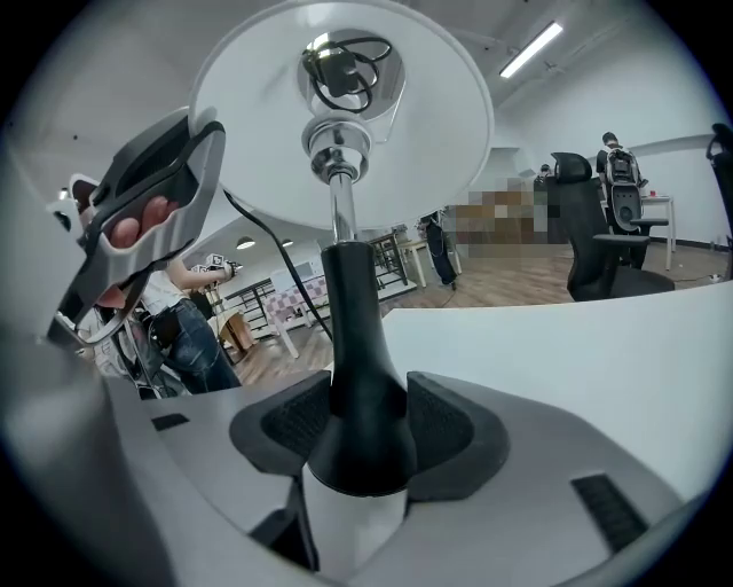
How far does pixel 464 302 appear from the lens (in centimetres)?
182.7

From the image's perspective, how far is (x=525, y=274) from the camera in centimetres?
184.7

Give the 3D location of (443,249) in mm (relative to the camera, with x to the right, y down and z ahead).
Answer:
(1100, -585, 2347)

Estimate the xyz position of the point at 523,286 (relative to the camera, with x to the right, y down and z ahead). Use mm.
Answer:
(1801, -46, 1602)

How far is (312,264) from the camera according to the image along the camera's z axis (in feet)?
6.765

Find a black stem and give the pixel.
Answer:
(351,331)

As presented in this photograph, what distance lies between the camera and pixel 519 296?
1.468m

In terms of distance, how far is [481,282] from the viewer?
7.070 ft

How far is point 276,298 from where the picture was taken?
67.63 inches

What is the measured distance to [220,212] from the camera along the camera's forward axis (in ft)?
8.081

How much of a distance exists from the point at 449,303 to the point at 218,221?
400.6cm

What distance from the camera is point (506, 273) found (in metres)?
2.106
